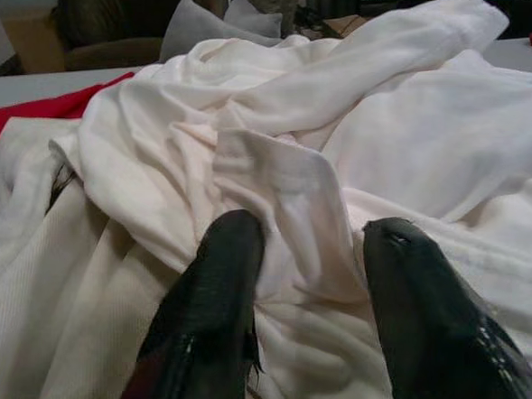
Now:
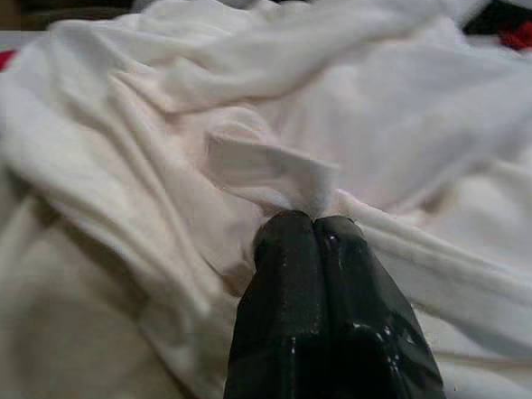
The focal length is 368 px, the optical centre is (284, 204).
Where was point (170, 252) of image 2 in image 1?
hidden
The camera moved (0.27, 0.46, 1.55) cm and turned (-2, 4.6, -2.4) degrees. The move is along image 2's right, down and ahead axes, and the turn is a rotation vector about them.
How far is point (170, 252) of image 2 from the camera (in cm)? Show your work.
In image 1: hidden, so can't triangulate
Depth by eye ≈ 9.6 cm
